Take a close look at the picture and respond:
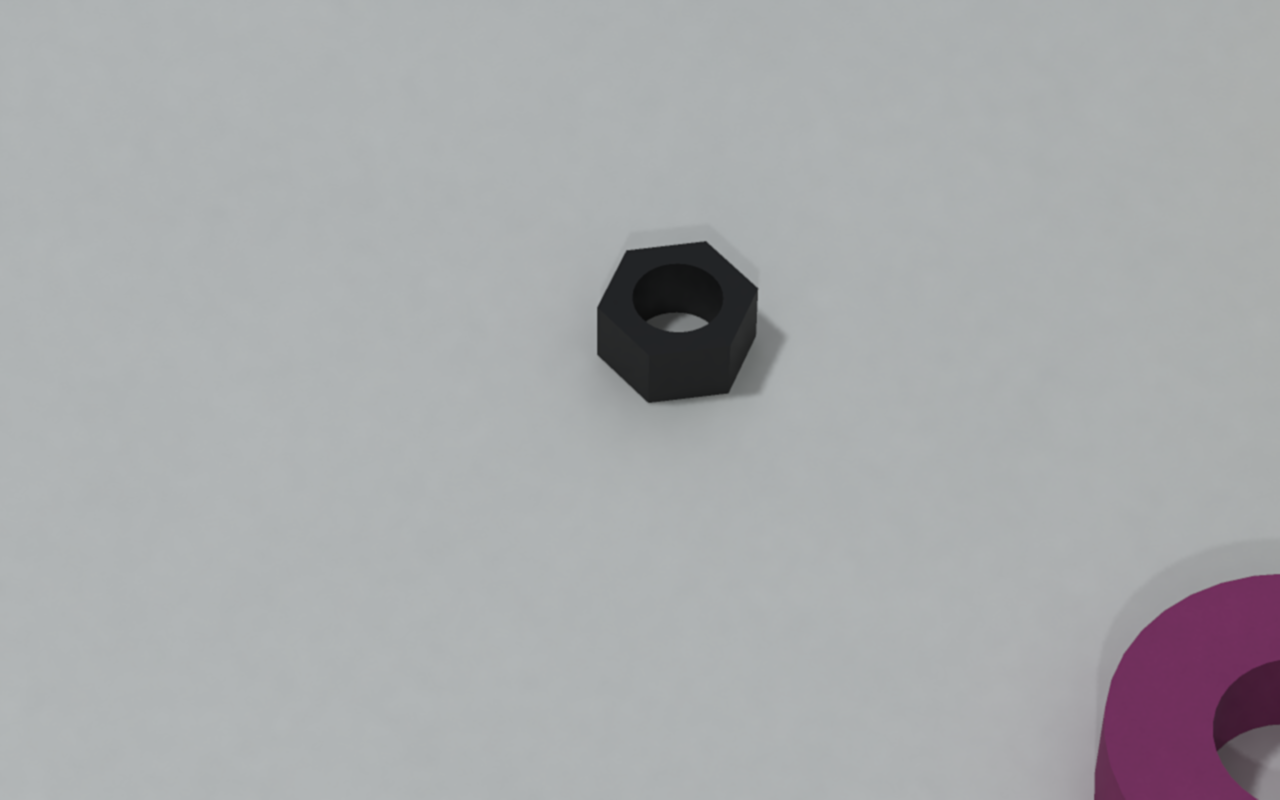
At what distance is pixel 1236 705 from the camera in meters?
0.714

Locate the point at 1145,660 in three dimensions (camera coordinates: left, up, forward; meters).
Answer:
(-0.085, -0.044, 0.710)

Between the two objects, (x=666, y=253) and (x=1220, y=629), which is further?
(x=666, y=253)

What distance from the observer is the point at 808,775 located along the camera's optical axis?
0.717 meters

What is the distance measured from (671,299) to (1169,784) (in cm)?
14.4

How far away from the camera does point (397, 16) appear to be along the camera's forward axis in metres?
0.833

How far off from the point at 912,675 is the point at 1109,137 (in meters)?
0.135

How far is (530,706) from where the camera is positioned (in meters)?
0.726

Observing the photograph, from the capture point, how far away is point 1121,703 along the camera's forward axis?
70.4 centimetres

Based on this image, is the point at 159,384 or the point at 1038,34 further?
the point at 1038,34

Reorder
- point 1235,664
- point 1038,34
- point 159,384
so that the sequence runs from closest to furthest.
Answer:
point 1235,664, point 159,384, point 1038,34

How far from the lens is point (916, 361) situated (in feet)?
2.547

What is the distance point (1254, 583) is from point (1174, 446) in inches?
1.97

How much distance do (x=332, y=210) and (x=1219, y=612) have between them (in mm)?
191

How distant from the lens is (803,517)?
0.753m

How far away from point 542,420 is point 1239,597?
0.132 metres

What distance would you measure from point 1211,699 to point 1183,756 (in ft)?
0.042

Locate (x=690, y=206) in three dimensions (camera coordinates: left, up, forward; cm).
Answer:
(-1.0, 3.7, 80.1)

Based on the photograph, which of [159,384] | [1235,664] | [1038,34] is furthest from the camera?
[1038,34]

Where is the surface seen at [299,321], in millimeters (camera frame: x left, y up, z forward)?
(63, 14, 781)

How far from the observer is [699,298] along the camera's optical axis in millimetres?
779

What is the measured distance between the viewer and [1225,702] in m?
0.709
